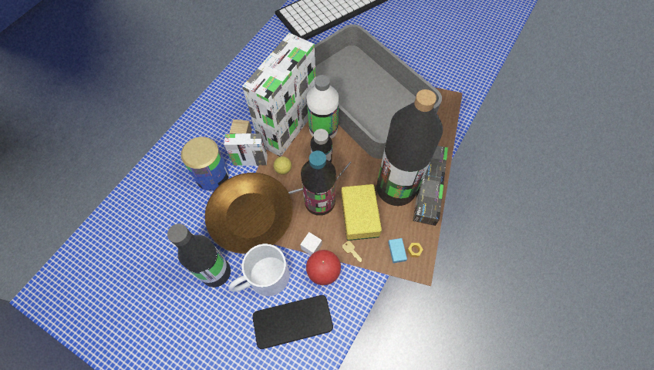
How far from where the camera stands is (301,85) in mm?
852

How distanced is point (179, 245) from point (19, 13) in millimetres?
2050

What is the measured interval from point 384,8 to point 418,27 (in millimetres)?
114

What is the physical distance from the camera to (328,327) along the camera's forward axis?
76.8cm

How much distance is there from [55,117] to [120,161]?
0.385 metres

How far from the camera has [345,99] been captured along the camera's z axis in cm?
100.6

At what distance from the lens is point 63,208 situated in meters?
1.542

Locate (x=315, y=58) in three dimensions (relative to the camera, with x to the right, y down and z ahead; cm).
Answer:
(-2.8, -31.6, 103.0)

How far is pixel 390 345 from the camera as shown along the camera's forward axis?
1.322 metres

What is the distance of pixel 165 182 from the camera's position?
2.998 feet

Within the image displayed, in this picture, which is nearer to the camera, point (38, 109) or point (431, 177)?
point (431, 177)

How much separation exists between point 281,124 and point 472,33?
2.003 ft

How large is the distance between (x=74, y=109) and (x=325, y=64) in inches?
49.71

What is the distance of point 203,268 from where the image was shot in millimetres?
697

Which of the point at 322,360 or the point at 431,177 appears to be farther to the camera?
the point at 431,177

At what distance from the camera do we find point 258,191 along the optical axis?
35.21 inches

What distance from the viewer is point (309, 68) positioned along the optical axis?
847 millimetres

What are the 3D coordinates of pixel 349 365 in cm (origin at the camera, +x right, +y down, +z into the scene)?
(7.1, 56.7, 129.7)

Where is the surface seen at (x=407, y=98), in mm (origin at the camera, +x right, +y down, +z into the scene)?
(196, -211, 1006)

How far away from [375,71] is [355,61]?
0.196 ft

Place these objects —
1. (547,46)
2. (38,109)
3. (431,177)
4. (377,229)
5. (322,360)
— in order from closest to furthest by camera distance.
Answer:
(322,360) → (377,229) → (431,177) → (38,109) → (547,46)

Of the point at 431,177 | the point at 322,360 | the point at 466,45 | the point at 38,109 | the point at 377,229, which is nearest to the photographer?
the point at 322,360
